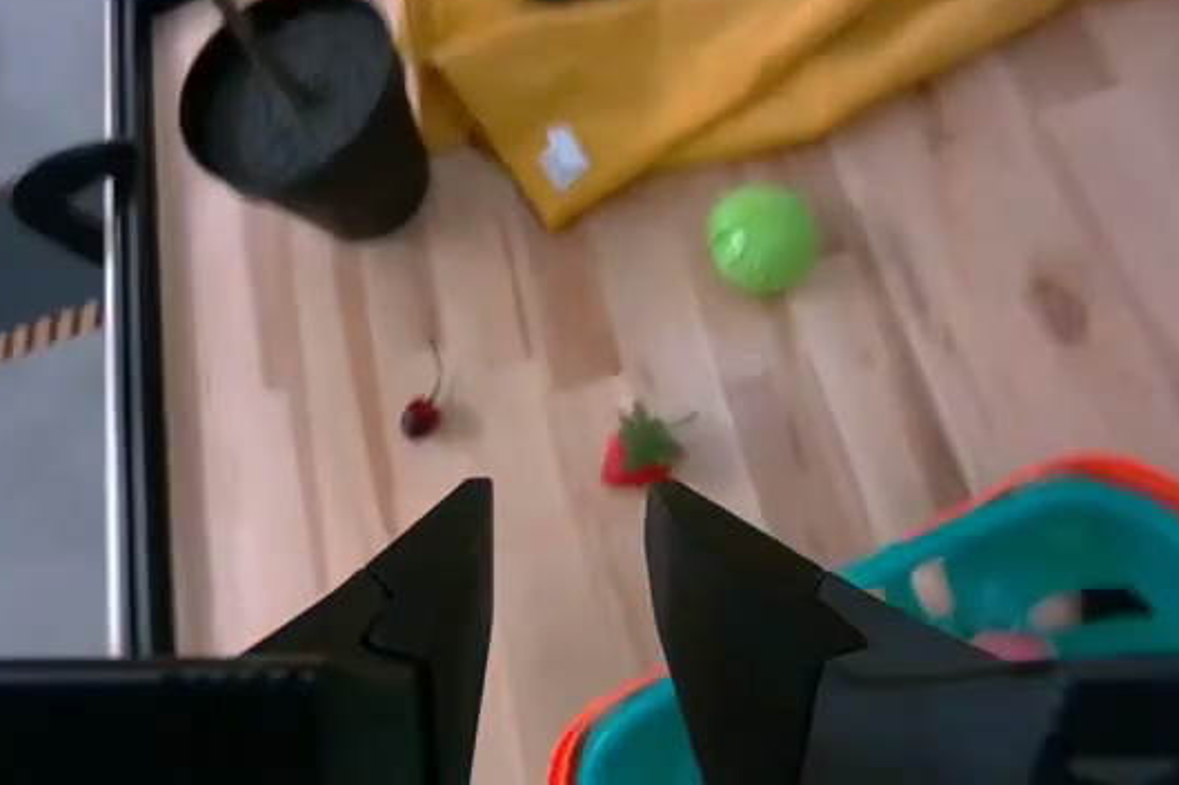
Mirror the photo across its vertical centre line. From the green ball at (761, 234), which way is the dark cherry at (419, 419) now, left or right?
1) left
2) right
=> 2)
Going sideways from the left border of the picture to the dark cherry at (419, 419), would the path cross the green ball at (761, 234)'s horizontal position?
1) yes
2) no
=> 2)
